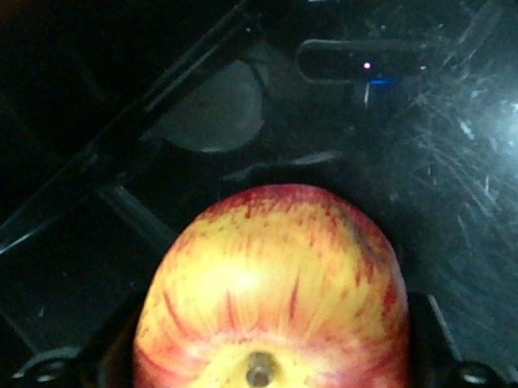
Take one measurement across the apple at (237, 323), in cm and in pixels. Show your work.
Real size: about 6.4 cm
Edges: (139, 323), (408, 323)
Size in pixels = 408 - 139 = 269 px
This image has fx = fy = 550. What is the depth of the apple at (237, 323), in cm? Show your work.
Depth = focal length * real size / size in pixels = 550 * 6.4 / 269 = 13.1 cm
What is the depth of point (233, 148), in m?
0.179
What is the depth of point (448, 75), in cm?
16.6
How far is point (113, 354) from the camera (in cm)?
12.6
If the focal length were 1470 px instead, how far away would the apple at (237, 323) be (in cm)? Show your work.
Depth = focal length * real size / size in pixels = 1470 * 6.4 / 269 = 35.0 cm
